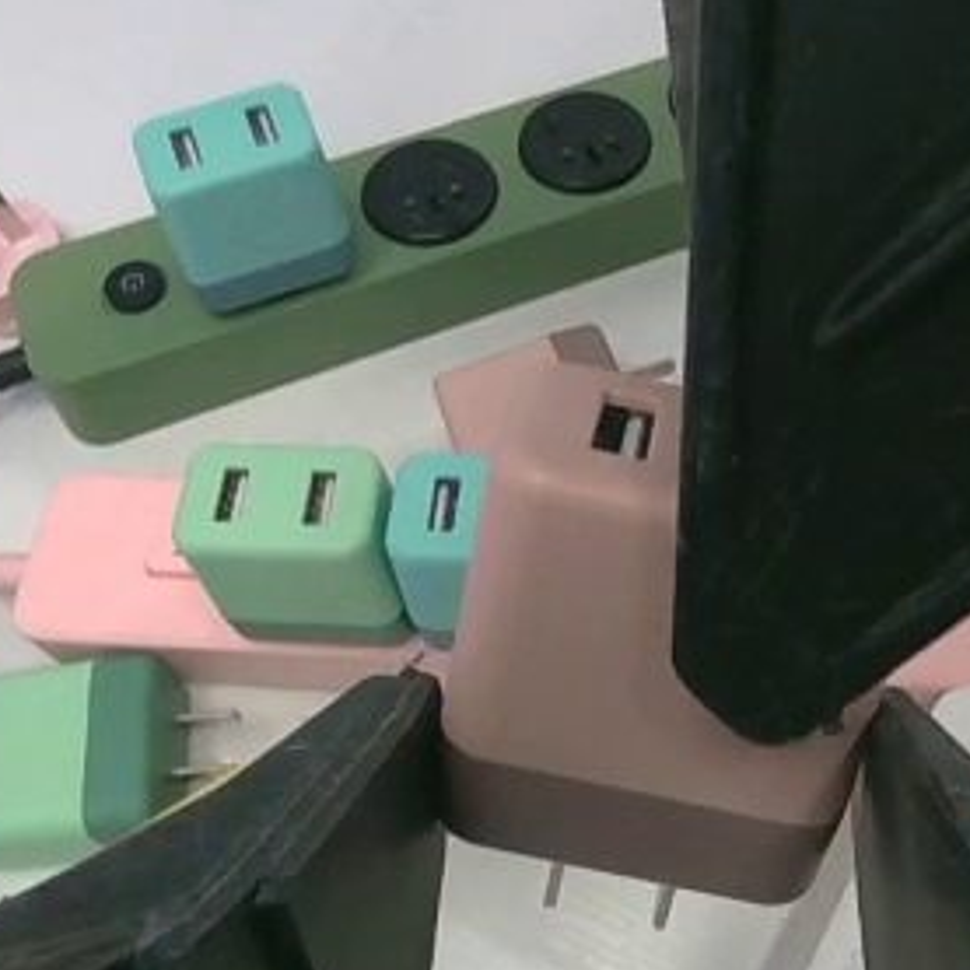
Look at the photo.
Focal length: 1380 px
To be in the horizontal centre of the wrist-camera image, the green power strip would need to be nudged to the right.
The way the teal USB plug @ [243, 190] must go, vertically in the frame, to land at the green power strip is down.
